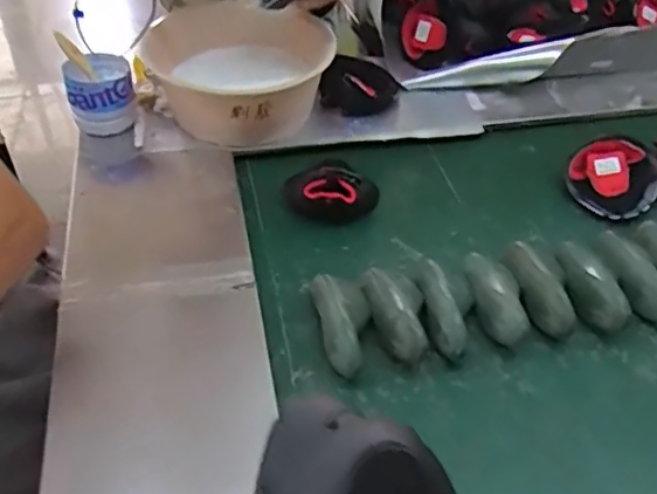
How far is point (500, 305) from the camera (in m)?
0.838
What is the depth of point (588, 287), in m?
0.858
